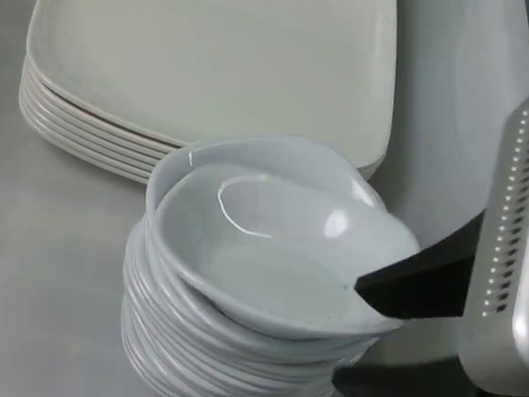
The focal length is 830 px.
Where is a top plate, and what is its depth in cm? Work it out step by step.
Position in the image: (213, 29)
Edge pixels: (35, 7), (395, 56)
Size in the image = √((395 - 35)² + (56 - 7)²) = 363 px
Real size ≈ 24.5 cm
Distance from the camera = focal length · real size / size in the image = 830 · 24.5 / 363 = 56.0 cm
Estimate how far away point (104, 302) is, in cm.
49.5
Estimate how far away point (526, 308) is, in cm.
19.2
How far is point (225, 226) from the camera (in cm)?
41.9
